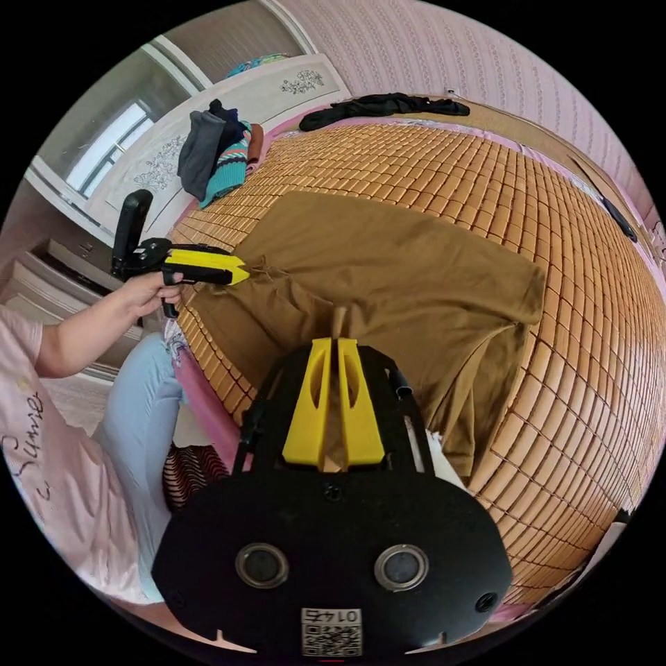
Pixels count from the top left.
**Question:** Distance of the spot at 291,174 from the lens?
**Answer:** Its depth is about 37.2 centimeters.

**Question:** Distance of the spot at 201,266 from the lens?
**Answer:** Its depth is about 21.9 centimeters.

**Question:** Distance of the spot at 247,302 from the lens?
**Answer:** Its depth is about 25.5 centimeters.

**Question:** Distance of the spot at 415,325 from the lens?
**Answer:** Its depth is about 17.3 centimeters.

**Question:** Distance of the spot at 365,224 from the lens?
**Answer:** Its depth is about 23.9 centimeters.

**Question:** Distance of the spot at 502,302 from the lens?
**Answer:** Its depth is about 15.0 centimeters.

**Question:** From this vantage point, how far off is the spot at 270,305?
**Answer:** Somewhere near 23.8 centimeters.

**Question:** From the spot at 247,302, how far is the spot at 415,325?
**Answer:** Approximately 21.7 centimeters.

